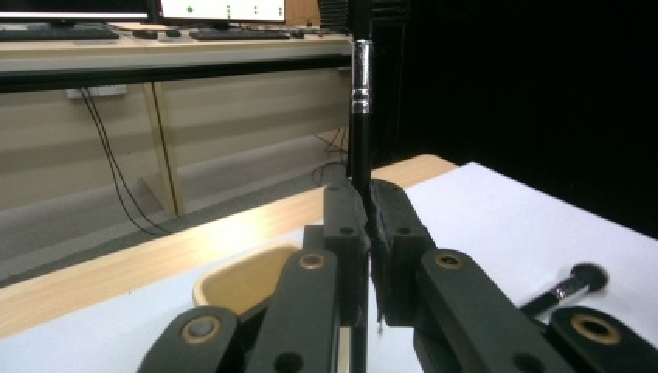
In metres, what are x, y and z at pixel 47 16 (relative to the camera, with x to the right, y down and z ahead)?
(-1.048, -0.632, 1.243)

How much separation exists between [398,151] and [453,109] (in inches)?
15.41

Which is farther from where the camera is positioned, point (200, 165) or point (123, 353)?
point (200, 165)

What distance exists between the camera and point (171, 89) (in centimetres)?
129.1

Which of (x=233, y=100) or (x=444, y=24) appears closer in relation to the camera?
(x=444, y=24)

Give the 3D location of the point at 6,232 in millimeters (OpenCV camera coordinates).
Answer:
(-1255, 178, 1301)

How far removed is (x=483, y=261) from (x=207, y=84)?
1.286 m

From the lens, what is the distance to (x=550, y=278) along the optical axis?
1.271 feet

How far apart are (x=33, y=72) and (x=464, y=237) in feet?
3.090

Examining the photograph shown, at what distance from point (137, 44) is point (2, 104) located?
42.5cm

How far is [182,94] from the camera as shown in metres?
1.323

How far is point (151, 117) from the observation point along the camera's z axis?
1273 mm

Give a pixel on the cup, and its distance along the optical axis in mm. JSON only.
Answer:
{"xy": [241, 283], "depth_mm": 231}

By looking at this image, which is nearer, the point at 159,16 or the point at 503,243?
the point at 503,243

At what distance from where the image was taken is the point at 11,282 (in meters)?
1.139

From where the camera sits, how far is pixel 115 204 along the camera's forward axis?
142.3cm

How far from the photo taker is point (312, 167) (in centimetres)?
202.8

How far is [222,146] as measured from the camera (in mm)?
1536
